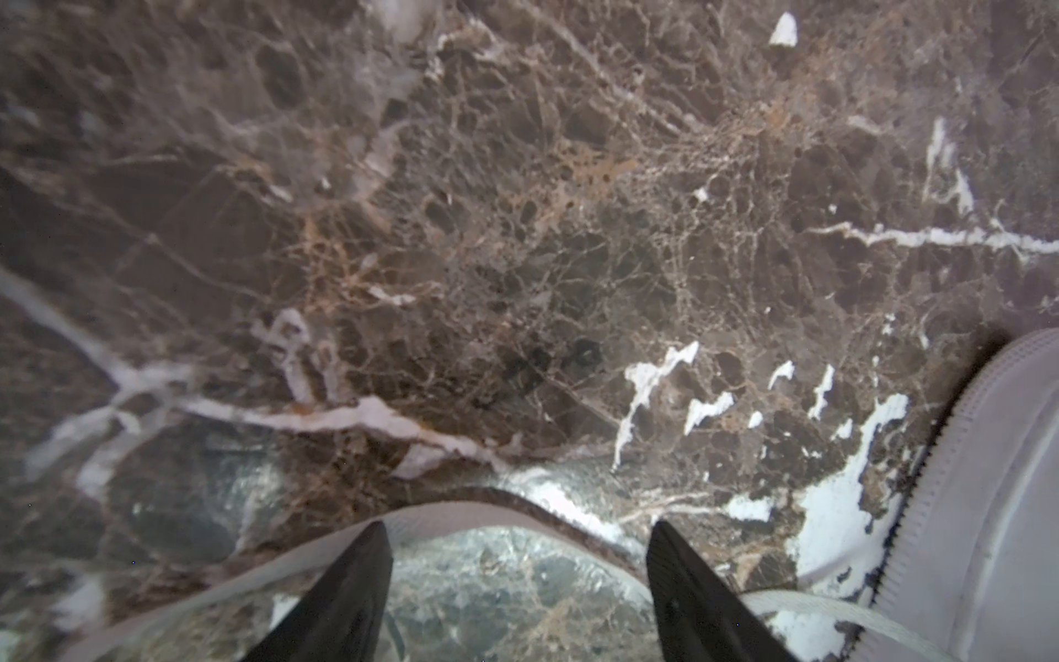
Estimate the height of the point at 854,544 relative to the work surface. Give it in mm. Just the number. 0
